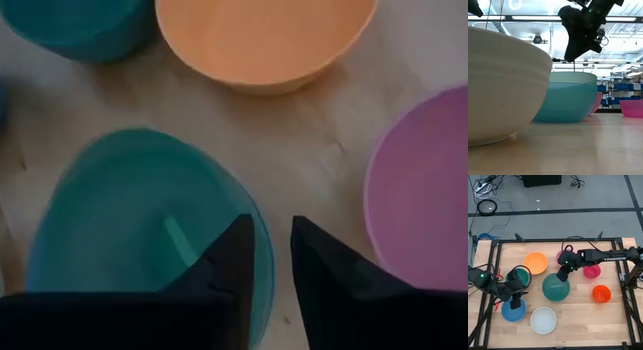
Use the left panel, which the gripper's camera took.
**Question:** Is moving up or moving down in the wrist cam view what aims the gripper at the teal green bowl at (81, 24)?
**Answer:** up

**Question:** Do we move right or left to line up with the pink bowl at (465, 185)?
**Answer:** right

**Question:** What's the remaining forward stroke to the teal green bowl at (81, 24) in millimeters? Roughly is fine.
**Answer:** 254 mm

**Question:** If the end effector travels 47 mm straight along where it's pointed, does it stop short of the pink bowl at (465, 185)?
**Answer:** yes

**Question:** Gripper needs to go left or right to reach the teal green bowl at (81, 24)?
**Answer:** left

